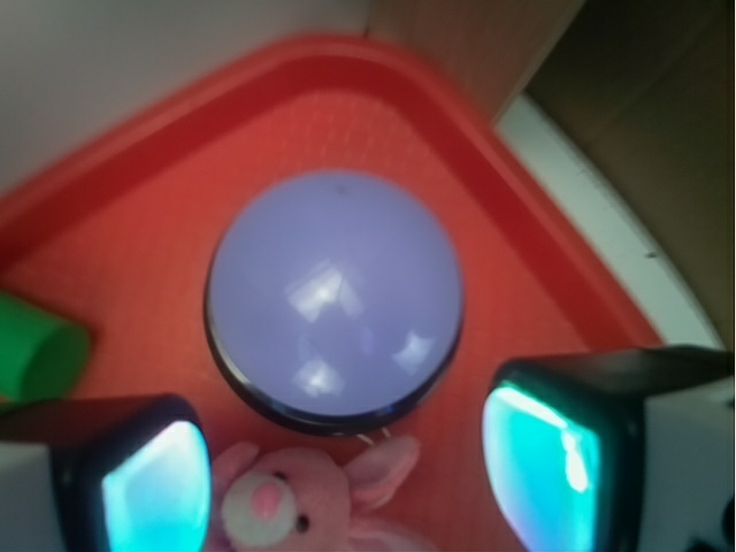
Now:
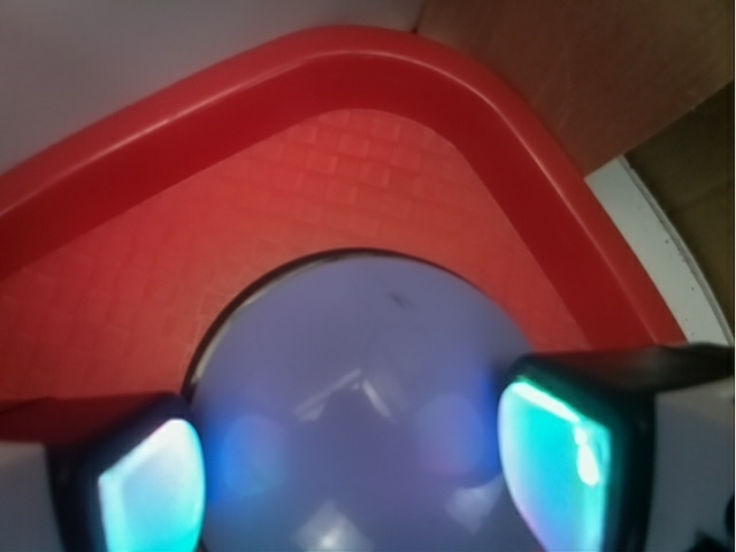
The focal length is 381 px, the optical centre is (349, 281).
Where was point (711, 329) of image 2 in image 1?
[631, 240]
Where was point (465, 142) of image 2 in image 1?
[404, 107]
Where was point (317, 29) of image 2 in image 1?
[289, 36]
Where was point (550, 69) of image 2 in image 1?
[453, 45]
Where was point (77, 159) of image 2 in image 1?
[126, 135]
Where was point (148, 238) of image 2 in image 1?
[176, 191]
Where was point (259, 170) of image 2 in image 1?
[254, 140]
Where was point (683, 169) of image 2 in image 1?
[584, 112]
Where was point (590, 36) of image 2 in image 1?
[471, 15]
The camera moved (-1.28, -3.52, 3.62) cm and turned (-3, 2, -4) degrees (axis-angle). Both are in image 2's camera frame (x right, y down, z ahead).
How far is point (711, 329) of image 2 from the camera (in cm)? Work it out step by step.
In image 1: (631, 240)
Lens distortion: too large to triangulate
Estimated depth ≈ 12.4 cm
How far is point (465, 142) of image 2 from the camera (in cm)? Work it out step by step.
In image 1: (404, 107)
Lens distortion: small
With the camera's turn undone = (404, 107) rotated by (3, -2, 4) degrees = (405, 87)
Disparity in x = 405 − 465 = -60 px
Pixels from centre = 405 − 349 = 56 px
Depth = (focal length × move right − pixels from centre × move ahead) ÷ disparity = (381 × (-1.28) − 56 × 3.62) ÷ (-60) = (-487.68 − 202.72) ÷ (-60) = -690.4 ÷ (-60) = 11.5 cm
